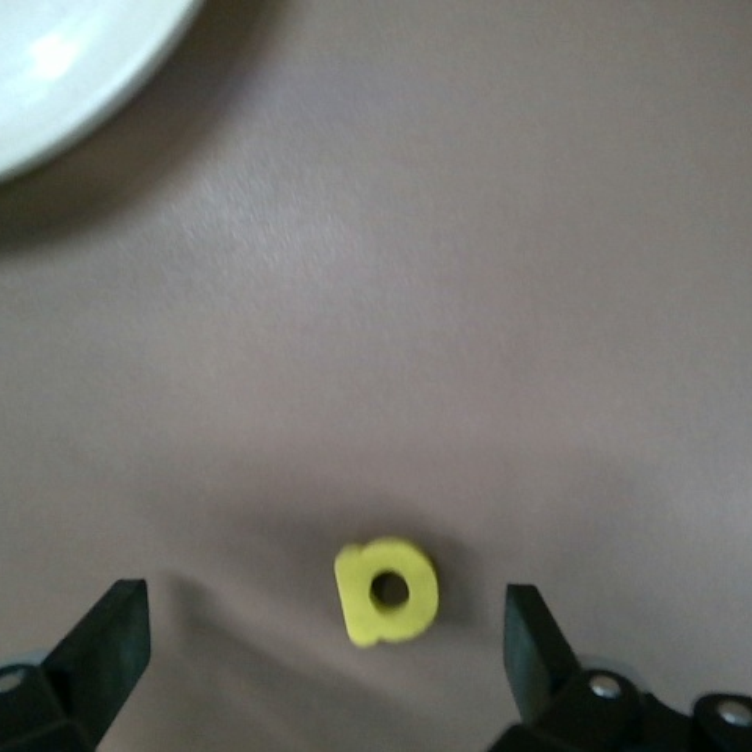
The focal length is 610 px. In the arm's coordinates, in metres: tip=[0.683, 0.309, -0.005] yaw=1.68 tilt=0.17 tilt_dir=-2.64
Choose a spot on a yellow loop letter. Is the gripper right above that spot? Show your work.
Yellow loop letter: pixel (386, 592)
Going straight down, the gripper lands at: (332, 599)
Error right in the image: about 0.015 m
Error up in the image: about 0.003 m
Image right, in the arm's axes = (cos(yaw), sin(yaw)) = (cos(1.68), sin(1.68)) = (-0.109, 0.994)
Image up, in the arm's axes = (-sin(yaw), cos(yaw)) = (-0.994, -0.109)
Move = error right * image right + error up * image up = 0.015 * (-0.109, 0.994) + 0.003 * (-0.994, -0.109) = (-0.005, 0.015) m
Goal = tip + move = (0.683, 0.309) + (-0.005, 0.015) = (0.678, 0.324) m
Distance to move = sqrt((-0.005)^2 + 0.015^2) = 0.016 m
Lined up (within 0.02 m)? 0.016 < 0.02, so yes
